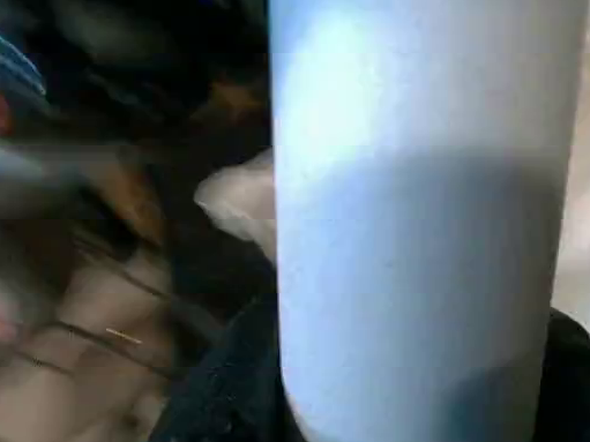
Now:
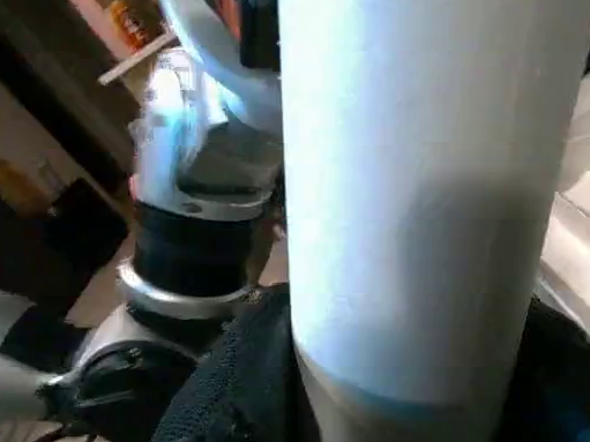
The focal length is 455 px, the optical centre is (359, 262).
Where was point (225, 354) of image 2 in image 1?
on the gripper
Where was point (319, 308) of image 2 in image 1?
moved
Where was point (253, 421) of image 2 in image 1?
on the gripper
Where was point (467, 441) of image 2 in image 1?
on the gripper
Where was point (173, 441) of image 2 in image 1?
on the gripper
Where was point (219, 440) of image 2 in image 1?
on the gripper
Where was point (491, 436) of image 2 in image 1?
on the gripper
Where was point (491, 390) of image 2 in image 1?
on the gripper
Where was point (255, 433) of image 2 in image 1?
on the gripper
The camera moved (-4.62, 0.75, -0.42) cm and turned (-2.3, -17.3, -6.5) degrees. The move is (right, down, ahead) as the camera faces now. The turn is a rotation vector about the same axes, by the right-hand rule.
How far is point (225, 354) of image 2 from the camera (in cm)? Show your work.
In image 1: it moves with the camera, so can't triangulate
Estimated depth: about 7.2 cm
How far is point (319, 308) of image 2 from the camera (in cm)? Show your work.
In image 1: it moved, so can't triangulate
Estimated depth: about 6.8 cm
